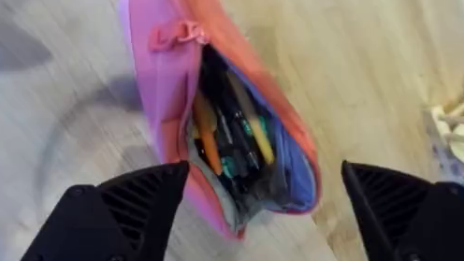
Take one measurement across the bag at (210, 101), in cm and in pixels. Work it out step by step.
Actual size: about 9.3 cm
Opposite edges: (153, 139), (263, 67)
Size in pixels = sqrt((263 - 153)^2 + (139 - 67)^2) = 131 px
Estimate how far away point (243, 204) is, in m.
0.31
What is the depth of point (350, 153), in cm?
37.5
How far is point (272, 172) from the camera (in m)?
0.32
